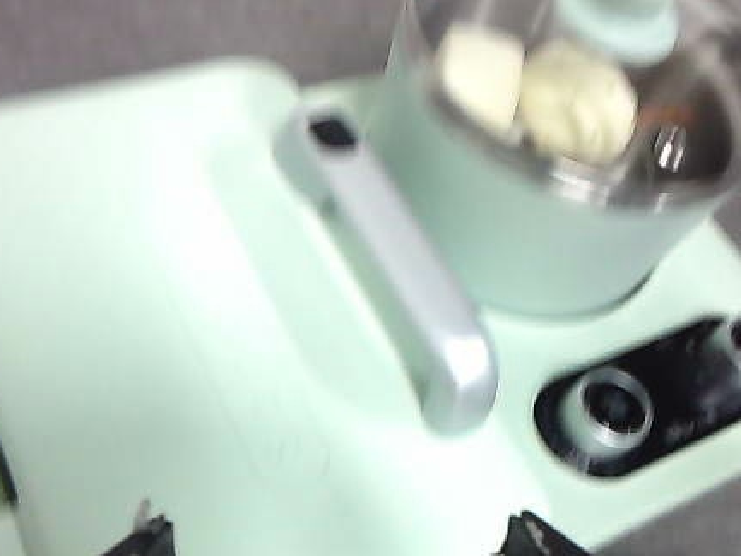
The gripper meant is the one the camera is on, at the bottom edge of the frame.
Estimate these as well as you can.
Input: Is the fingertip distance to the pleated bun @ <575, 105> shorter than 46 cm?
Output: yes
Input: does the smooth bun @ <481, 77> fall within 50 cm of gripper tips
Output: yes
